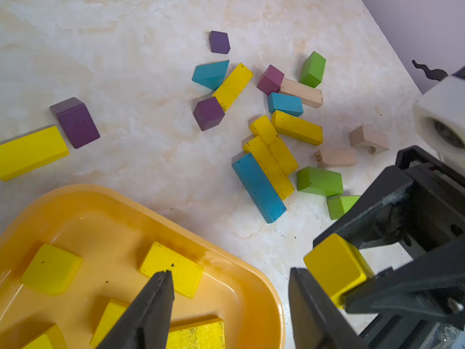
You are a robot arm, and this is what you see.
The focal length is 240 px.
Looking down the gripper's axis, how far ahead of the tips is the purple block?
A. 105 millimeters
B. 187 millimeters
B. 187 millimeters

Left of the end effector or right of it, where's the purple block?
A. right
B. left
B. left

